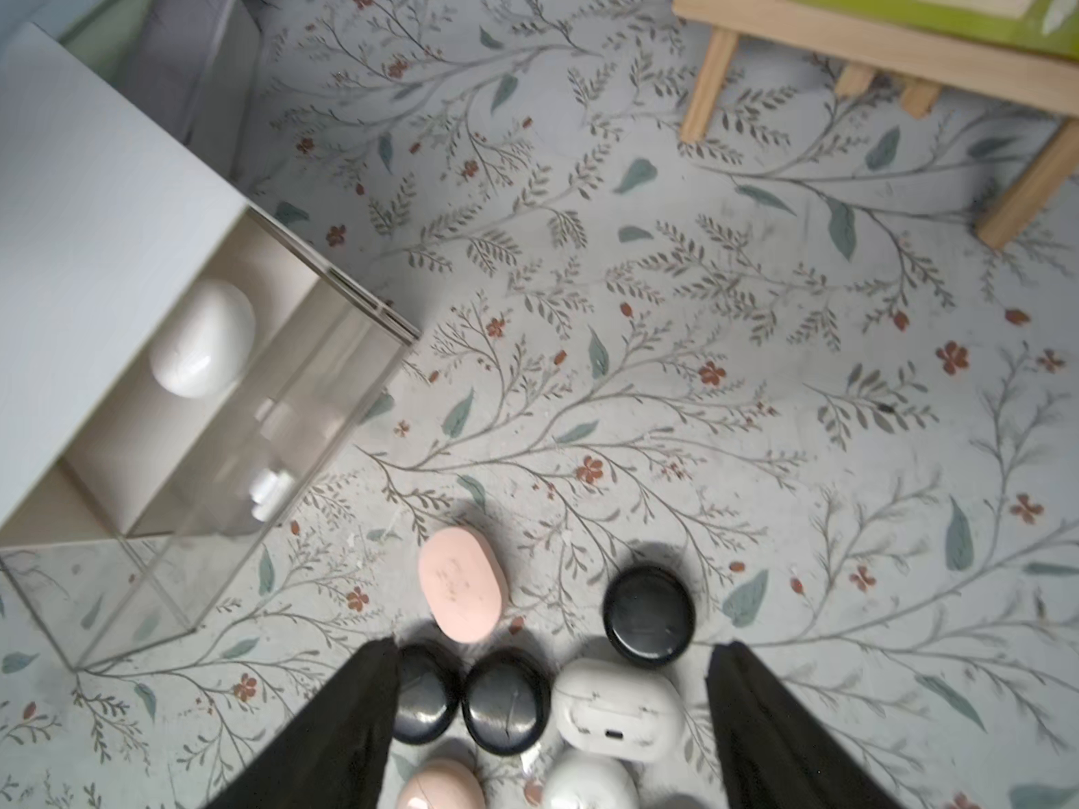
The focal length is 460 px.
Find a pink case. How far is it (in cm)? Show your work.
Pixel: (461, 577)
Edges: (427, 600), (499, 568)
Size in pixels = sqrt((499 - 427)^2 + (600 - 568)^2) = 79 px
Real size: about 4.4 cm
Distance from the camera = focal length * real size / size in pixels = 460 * 4.4 / 79 = 25.6 cm
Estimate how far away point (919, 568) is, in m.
0.243
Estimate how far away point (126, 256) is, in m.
0.178
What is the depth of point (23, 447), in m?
0.169
